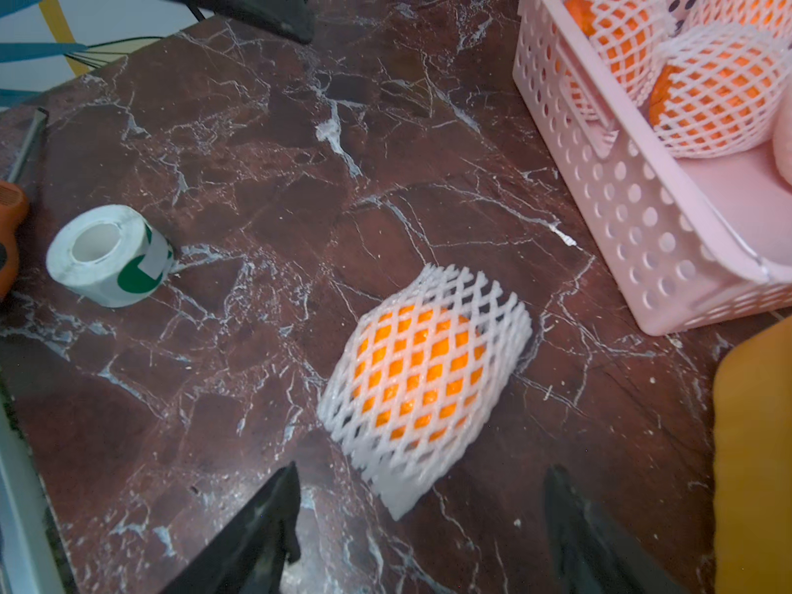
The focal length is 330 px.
If the hand sits mid-frame, which side of it, left or right, has less room to spare because of the pink basket at x=715, y=244?
1: left 2: right
2

Between the orange at x=424, y=339 and the white tape roll, which would max() with key set to pixel x return, the white tape roll or the orange at x=424, y=339?
1: the white tape roll 2: the orange
2

From the camera's view, to which side is the gripper displaced from the white tape roll, left or right?
1: right 2: left
1

In a list sorted by increasing x-coordinate, would an object exactly at the image centre come before or after the pink basket at x=715, y=244?
1: before 2: after
1

